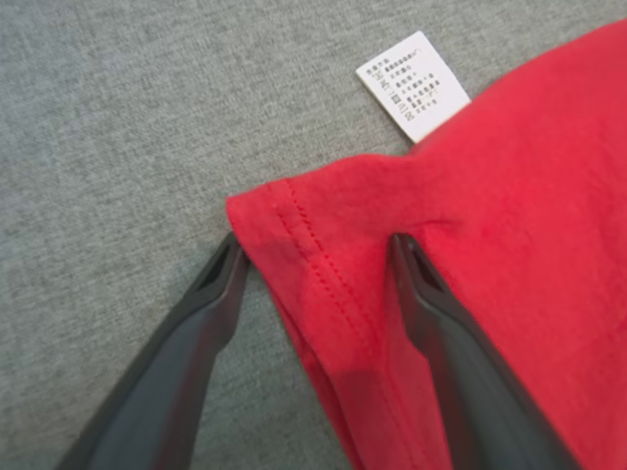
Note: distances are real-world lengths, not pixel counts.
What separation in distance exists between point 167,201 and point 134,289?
0.98 inches

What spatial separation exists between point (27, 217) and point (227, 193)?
5.2cm

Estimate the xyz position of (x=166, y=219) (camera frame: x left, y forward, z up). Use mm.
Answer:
(40, 95, 4)

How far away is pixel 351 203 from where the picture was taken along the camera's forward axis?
0.102 metres

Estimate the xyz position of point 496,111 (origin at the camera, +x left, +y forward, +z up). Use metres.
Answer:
(-0.057, 0.110, 0.039)

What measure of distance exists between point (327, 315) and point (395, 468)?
0.045 meters

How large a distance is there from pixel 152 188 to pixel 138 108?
0.92 inches

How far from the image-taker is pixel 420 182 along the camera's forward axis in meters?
0.104

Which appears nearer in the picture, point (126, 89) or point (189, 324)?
point (189, 324)

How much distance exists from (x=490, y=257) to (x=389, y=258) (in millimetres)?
31

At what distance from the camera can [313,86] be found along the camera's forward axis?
4.13 inches

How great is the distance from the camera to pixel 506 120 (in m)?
0.110

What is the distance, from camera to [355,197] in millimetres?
102

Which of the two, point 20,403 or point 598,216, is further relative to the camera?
point 598,216

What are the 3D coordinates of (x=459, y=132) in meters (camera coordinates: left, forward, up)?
(-0.044, 0.106, 0.031)

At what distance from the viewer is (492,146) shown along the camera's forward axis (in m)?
0.109

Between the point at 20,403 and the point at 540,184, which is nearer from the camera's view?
the point at 20,403

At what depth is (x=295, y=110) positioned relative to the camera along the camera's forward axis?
0.103 m

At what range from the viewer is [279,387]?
0.095 m

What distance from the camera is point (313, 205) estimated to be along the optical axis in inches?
3.94

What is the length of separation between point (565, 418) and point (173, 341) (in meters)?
0.112
